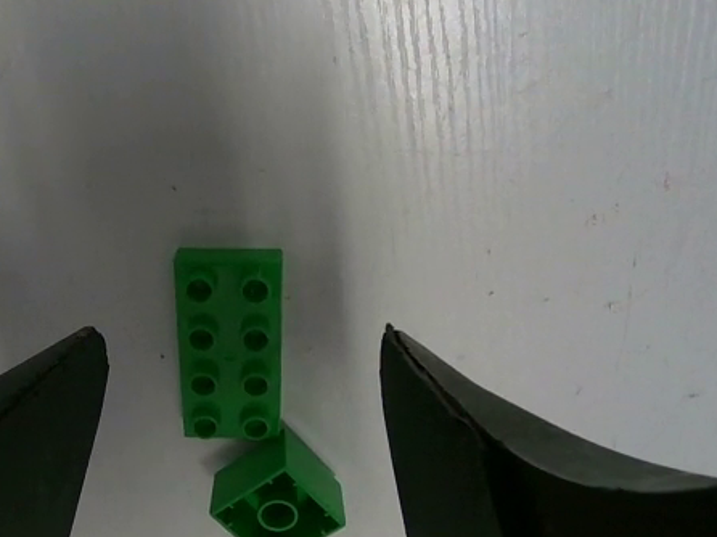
camera range to the flat green plate at (229, 341)	190 millimeters
fingertip-to-flat green plate at (229, 341) lateral offset	6 millimeters left
measured fingertip distance to the small overturned green brick at (277, 502)	77 millimeters
